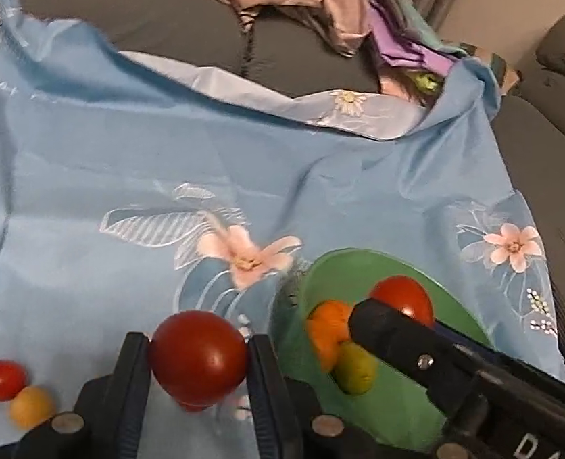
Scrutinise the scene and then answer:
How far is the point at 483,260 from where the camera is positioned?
2.160 ft

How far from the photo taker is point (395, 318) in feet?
0.445

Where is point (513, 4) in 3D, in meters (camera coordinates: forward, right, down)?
(1.114, 0.840, -0.760)

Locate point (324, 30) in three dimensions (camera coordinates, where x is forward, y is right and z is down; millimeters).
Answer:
(643, 82, -334)

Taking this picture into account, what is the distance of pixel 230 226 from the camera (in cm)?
39.8

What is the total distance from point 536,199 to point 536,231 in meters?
0.106

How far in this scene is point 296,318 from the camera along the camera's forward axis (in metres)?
0.258

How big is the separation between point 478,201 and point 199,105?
54.0 centimetres

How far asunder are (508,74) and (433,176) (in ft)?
1.854

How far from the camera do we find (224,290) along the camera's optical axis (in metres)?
0.305

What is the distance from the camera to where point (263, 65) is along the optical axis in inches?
24.46

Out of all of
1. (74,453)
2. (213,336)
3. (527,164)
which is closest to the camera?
(74,453)

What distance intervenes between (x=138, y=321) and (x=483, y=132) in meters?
0.748

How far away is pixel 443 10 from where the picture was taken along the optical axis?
4.258 feet

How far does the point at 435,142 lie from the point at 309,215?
393 millimetres

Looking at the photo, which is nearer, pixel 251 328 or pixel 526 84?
pixel 251 328

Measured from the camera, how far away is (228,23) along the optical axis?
0.577m

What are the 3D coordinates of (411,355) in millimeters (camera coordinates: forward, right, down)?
(123, 42, 39)

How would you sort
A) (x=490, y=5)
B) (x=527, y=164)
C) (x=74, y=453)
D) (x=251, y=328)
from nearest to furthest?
(x=74, y=453), (x=251, y=328), (x=527, y=164), (x=490, y=5)

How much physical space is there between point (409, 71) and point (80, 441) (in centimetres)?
78.1

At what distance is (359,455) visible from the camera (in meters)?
0.068

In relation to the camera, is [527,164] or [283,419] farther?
[527,164]
